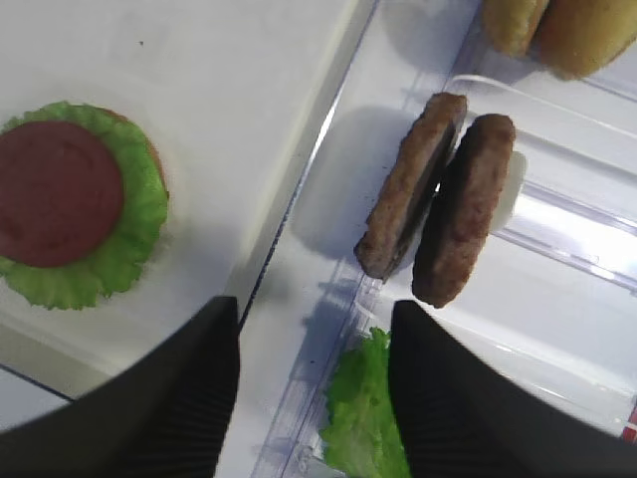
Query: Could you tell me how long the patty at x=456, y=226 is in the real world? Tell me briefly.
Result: Roughly 8.3 cm at its longest.
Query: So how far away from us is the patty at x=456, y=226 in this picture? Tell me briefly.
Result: 18.6 cm, roughly.
